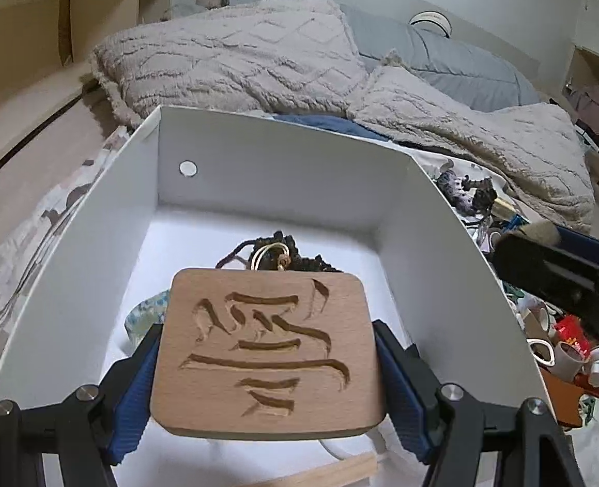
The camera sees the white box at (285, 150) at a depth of 11.9 inches.
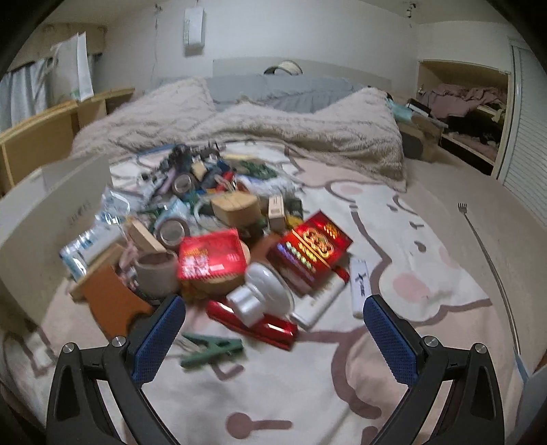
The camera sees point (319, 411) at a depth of 4.2 inches.
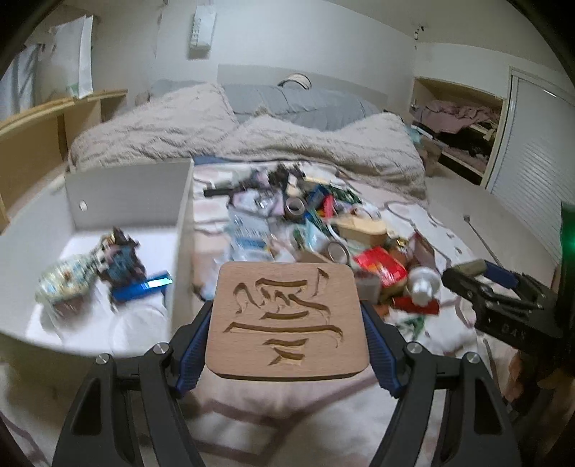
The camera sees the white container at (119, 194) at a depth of 11.3 inches.
